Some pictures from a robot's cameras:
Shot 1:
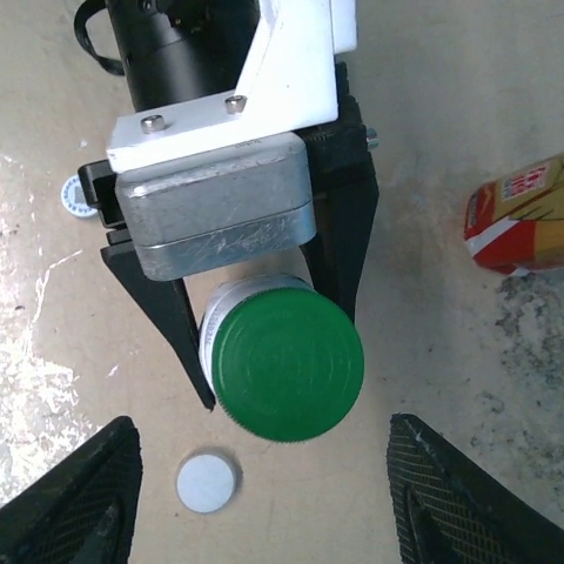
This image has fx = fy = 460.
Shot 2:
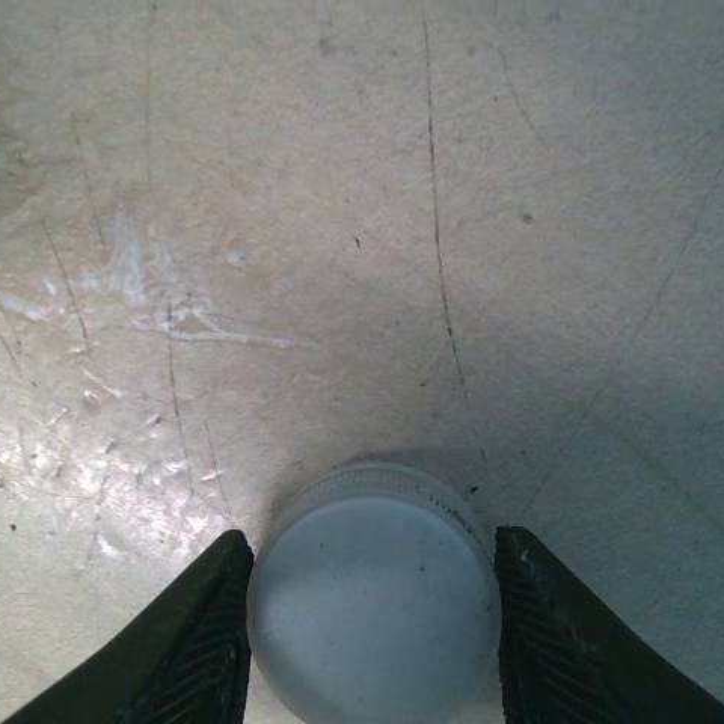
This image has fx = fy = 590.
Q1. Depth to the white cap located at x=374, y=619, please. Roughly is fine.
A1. About 9 centimetres.

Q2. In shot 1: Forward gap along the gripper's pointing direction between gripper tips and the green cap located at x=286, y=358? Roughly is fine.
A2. About 2 centimetres.

